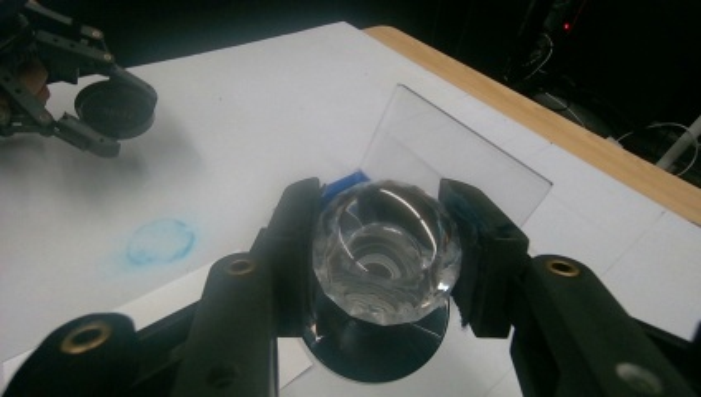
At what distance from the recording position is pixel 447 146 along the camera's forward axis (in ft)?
0.856

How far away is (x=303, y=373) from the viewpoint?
0.215 meters

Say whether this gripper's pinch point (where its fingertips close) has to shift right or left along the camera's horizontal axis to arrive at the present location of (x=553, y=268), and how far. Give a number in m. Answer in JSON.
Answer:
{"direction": "right", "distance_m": 0.031}

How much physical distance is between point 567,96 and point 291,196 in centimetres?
218.4

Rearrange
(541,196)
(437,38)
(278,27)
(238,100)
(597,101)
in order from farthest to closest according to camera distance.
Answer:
(597,101) > (437,38) > (278,27) > (238,100) > (541,196)

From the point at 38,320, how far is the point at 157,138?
19.2cm

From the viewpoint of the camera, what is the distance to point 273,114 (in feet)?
1.322

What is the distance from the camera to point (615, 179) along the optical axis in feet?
1.182

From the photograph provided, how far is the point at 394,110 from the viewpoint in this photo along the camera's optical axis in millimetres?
288

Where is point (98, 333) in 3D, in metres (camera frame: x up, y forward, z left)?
(-0.022, 0.057, 0.040)

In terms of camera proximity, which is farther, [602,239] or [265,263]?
[602,239]

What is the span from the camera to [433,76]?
0.488 meters

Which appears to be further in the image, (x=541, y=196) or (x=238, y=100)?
(x=238, y=100)

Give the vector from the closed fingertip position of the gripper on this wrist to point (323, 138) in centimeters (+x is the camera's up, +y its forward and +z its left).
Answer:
(7.0, 26.6, 3.7)

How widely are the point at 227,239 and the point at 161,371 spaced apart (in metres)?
0.229

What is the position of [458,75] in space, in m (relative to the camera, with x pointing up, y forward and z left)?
(0.183, 0.535, -0.163)

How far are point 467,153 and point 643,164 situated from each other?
30.5 centimetres

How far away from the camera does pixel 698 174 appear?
1.315 m

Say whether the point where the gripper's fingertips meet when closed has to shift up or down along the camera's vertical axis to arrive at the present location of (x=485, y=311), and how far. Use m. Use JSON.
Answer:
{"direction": "down", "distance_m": 0.019}

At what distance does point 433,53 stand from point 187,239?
487mm

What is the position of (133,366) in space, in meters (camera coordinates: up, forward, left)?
(-0.027, 0.058, 0.035)

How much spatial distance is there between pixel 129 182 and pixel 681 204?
54.2 cm

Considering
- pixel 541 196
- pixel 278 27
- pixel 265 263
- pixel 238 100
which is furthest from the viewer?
pixel 278 27

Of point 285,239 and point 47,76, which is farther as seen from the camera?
point 47,76

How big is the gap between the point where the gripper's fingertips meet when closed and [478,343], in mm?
169

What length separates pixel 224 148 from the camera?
0.356m

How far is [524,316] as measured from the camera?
72mm
